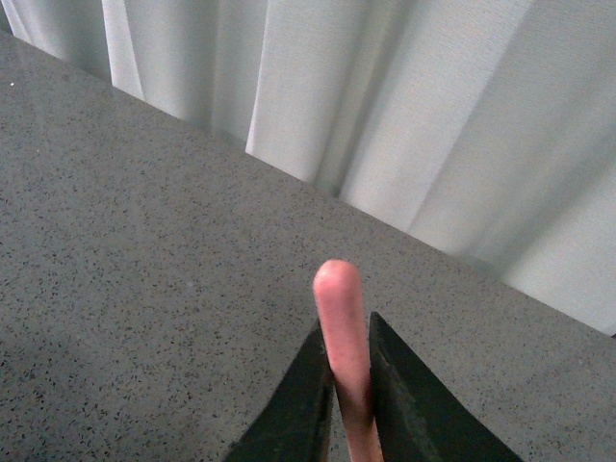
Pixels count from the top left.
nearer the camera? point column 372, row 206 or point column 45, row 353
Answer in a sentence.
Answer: Comparing how far point column 372, row 206 and point column 45, row 353 are from the camera, the nearer is point column 45, row 353.
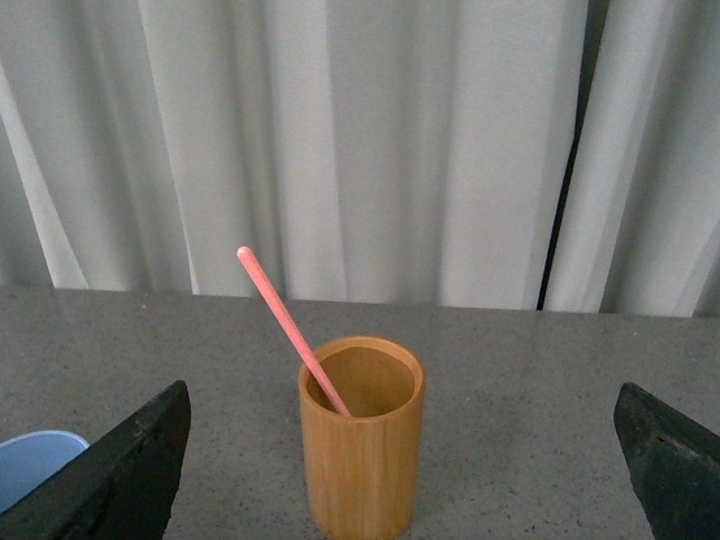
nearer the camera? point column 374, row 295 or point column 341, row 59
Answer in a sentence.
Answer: Comparing how far point column 374, row 295 and point column 341, row 59 are from the camera, the nearer is point column 341, row 59.
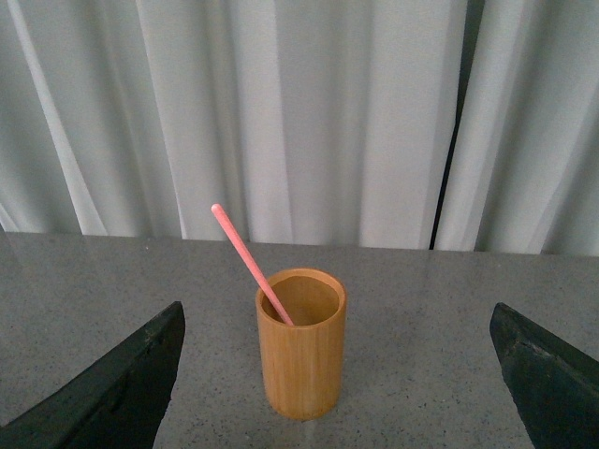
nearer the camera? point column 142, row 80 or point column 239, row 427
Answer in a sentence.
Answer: Comparing how far point column 142, row 80 and point column 239, row 427 are from the camera, the nearer is point column 239, row 427.
